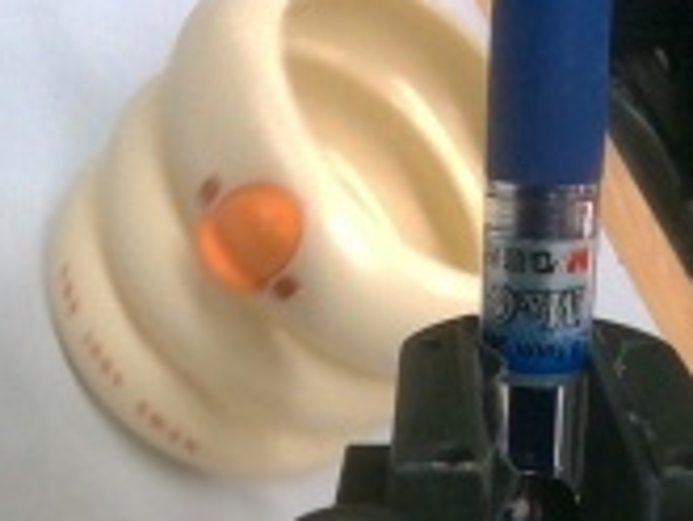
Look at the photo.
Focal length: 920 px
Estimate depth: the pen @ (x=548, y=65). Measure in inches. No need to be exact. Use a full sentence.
In this image, the depth of the pen @ (x=548, y=65) is roughly 3 inches.

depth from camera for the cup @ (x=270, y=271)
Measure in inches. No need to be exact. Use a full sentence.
The cup @ (x=270, y=271) has a depth from the camera of 7 inches.

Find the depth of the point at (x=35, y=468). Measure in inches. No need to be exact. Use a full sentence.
The distance from the camera to the point at (x=35, y=468) is 8 inches.

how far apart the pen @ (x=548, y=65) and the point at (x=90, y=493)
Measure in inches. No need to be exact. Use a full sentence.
The 3D distance between the pen @ (x=548, y=65) and the point at (x=90, y=493) comes to 7 inches.

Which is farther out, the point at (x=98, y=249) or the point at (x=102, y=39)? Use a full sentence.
Measured from the camera, the farther of the point at (x=98, y=249) and the point at (x=102, y=39) is the point at (x=102, y=39).

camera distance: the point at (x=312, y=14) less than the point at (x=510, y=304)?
No.

